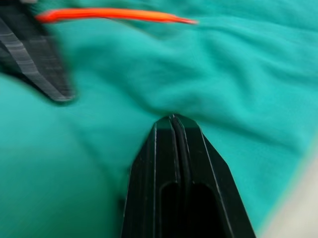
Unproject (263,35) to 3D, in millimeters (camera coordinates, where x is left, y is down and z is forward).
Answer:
(-59, -46, 108)

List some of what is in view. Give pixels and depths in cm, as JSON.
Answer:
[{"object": "fabric", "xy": [219, 74], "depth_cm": 9.5}]

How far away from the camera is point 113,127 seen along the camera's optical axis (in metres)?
0.092

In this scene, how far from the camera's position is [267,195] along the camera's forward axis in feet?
0.274

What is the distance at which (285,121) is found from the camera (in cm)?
9.2

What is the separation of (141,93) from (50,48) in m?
0.046

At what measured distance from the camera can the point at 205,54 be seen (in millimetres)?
97

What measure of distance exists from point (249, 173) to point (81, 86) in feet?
0.293

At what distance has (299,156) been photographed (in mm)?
88

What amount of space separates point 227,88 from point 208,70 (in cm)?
1.2

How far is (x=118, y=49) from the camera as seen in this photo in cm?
9.3

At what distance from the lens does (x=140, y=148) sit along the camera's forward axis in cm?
8.8

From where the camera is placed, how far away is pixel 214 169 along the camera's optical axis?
0.206ft

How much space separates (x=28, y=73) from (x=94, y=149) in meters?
0.047

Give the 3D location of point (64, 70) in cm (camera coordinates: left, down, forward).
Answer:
(4.4, -2.2, 9.0)
